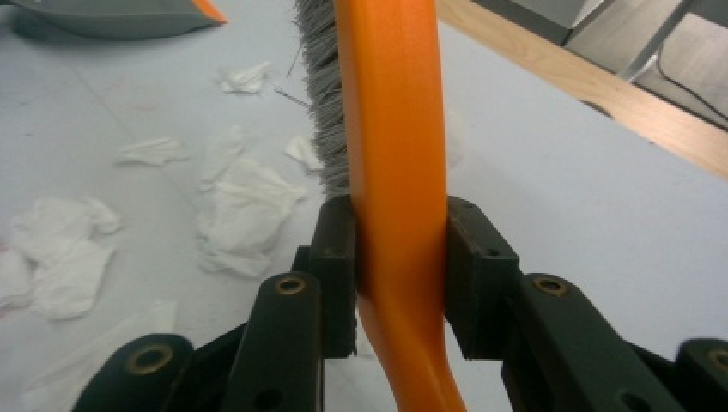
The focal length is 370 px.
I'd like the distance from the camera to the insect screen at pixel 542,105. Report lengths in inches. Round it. not in frame
Find the brush handle and give the pixel. 395,172
